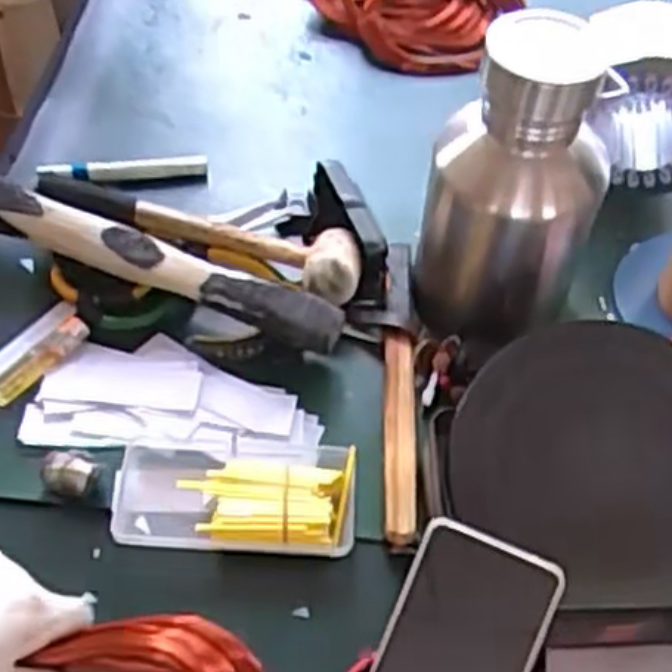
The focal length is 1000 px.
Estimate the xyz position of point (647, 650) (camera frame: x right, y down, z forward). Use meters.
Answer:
(0.197, 0.198, 0.643)

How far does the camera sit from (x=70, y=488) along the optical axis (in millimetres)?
670

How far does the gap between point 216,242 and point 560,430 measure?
300mm

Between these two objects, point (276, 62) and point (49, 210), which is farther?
point (276, 62)

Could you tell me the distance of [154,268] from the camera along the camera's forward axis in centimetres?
73.8

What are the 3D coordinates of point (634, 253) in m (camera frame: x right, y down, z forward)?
(0.252, -0.071, 0.846)

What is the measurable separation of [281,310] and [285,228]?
0.435ft

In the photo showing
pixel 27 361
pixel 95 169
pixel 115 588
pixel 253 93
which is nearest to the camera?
pixel 115 588

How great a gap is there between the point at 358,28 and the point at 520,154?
41.5cm

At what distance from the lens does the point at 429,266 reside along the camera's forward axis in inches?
30.12

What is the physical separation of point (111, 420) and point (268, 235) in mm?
201

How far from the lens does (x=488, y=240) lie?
0.70 meters

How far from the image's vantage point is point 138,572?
2.160ft

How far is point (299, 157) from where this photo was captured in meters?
0.90

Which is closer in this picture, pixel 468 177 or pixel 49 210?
pixel 468 177

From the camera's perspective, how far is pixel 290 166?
887 mm

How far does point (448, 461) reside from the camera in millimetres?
677

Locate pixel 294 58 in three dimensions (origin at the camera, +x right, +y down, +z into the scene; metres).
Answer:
(-0.041, -0.279, 0.996)

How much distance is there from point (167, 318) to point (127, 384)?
0.06 metres

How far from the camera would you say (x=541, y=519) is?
26.44 inches

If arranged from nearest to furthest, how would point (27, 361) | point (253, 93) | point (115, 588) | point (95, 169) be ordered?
point (115, 588) → point (27, 361) → point (95, 169) → point (253, 93)

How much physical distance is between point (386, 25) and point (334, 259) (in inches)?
14.51
